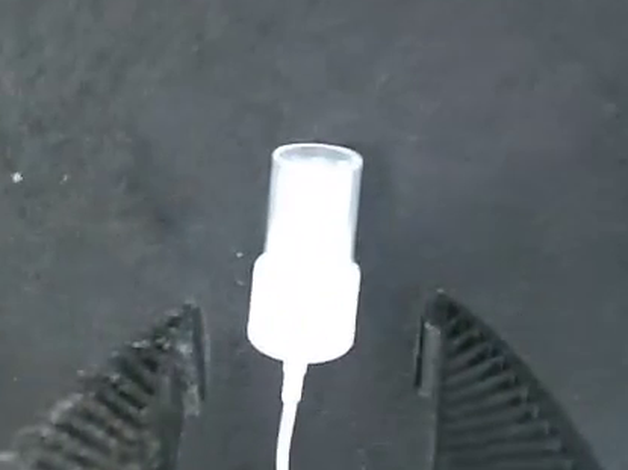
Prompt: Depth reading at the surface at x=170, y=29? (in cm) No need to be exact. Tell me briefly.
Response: Somewhere near 13 centimetres.

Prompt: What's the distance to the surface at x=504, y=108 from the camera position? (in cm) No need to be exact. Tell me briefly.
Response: About 15 centimetres.

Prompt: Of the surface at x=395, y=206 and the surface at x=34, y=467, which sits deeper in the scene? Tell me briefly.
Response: The surface at x=395, y=206 is further away.

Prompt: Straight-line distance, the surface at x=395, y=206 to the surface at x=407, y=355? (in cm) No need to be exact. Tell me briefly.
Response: 4 centimetres or so.

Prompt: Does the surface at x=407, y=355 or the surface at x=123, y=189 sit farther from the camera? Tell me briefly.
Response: The more distant is the surface at x=407, y=355.

